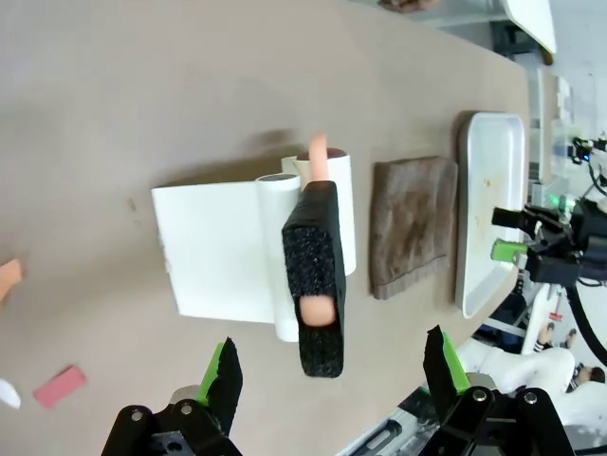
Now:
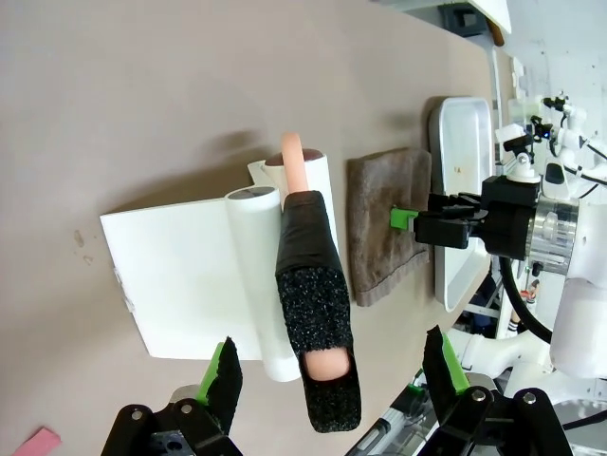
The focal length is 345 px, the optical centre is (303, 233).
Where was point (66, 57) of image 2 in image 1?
[132, 56]
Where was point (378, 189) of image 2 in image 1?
[403, 192]
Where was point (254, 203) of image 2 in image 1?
[278, 185]
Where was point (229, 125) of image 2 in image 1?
[268, 124]
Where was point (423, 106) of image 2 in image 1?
[454, 119]
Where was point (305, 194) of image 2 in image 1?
[323, 182]
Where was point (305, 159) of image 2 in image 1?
[329, 155]
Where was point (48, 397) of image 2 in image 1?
[84, 339]
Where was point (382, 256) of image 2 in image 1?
[402, 255]
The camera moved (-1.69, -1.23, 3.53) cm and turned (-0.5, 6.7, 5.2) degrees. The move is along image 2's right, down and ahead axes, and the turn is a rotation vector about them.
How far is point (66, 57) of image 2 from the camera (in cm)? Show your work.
In image 1: (132, 56)
Lens distortion: too large to triangulate
Depth ≈ 14.6 cm
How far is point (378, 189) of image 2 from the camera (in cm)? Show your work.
In image 1: (403, 192)
Lens distortion: small
With the camera's turn undone = (403, 192) rotated by (0.5, -6.7, -5.2) degrees = (357, 183)
Shift in x = 357 - 378 = -21 px
Pixels from centre = 357 - 303 = 54 px
Depth = (focal length · move right - pixels from centre · move ahead) / shift = (345 · (-1.69) - 54 · 3.53) / (-21) = (-583.05 - 190.62) / (-21) = -773.67 / (-21) = 36.8 cm
